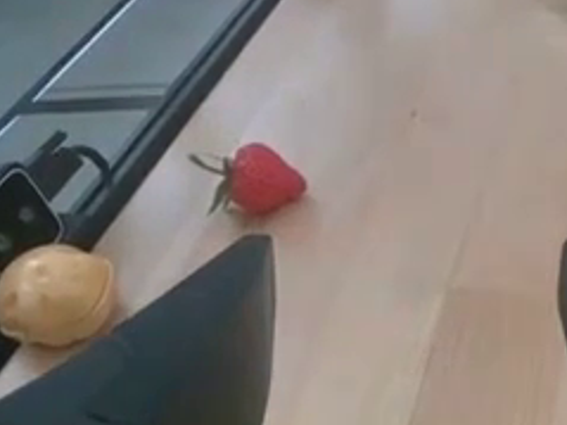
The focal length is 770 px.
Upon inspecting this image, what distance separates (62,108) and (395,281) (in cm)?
264.0

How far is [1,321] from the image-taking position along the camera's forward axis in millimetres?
344

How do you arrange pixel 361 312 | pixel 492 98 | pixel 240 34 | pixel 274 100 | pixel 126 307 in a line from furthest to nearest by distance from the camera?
pixel 240 34 > pixel 274 100 > pixel 492 98 > pixel 126 307 > pixel 361 312

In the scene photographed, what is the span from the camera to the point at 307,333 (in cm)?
31.2

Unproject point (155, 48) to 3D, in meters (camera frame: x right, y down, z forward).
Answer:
(-0.478, -0.621, 2.919)

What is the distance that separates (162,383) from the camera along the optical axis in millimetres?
64

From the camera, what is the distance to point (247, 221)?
37.9 cm

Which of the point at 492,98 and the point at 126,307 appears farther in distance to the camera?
the point at 492,98

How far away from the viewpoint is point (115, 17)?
332.0cm

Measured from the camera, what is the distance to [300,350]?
307mm

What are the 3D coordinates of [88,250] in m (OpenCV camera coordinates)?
(-0.098, 0.019, 0.405)

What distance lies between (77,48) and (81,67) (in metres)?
0.208

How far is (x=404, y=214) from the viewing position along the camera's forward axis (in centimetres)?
34.6

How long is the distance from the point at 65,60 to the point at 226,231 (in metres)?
2.934

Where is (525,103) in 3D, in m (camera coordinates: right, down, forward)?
(0.122, -0.055, 0.376)

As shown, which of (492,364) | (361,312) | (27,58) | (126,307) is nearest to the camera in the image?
(492,364)

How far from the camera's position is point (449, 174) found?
355 mm

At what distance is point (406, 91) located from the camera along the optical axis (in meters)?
0.421

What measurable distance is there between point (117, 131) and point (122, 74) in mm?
2445

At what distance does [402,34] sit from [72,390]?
0.434 m

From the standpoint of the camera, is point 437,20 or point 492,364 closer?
point 492,364

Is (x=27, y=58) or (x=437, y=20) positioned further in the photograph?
(x=27, y=58)

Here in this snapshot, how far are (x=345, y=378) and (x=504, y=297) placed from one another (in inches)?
2.66
